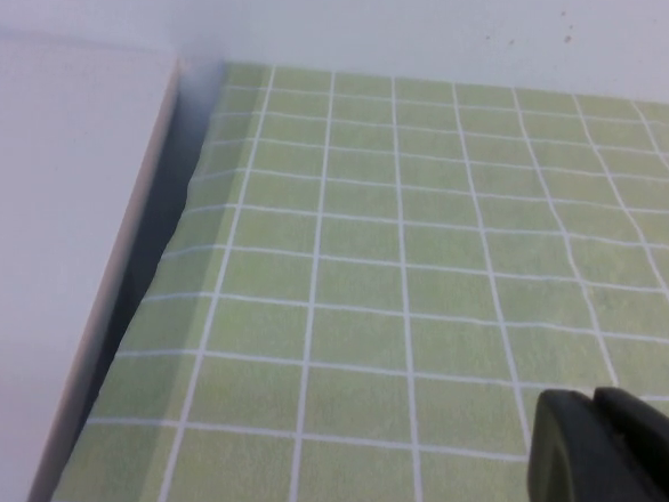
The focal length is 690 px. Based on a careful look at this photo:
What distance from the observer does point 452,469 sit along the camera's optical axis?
0.30 metres

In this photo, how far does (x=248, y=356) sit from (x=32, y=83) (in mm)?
342

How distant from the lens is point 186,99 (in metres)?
0.64

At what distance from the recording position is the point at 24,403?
305 millimetres

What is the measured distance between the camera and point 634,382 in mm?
351

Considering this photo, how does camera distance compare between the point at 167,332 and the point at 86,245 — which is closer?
the point at 167,332

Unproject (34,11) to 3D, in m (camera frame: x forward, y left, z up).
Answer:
(0.593, 0.256, 0.205)

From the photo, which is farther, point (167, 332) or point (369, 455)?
point (167, 332)

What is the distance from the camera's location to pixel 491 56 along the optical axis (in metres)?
0.61

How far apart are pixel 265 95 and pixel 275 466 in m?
0.36

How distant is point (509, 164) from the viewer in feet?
1.71

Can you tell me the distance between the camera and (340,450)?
29.9 cm

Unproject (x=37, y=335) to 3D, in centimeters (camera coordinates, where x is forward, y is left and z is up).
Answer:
(33.7, 14.6, -4.2)

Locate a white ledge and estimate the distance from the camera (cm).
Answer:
(38, 269), 37.7 cm

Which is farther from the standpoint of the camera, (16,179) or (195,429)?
(16,179)

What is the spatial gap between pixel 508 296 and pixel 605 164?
7.77 inches

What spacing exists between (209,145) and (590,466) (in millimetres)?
448

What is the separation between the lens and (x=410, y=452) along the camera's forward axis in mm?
302
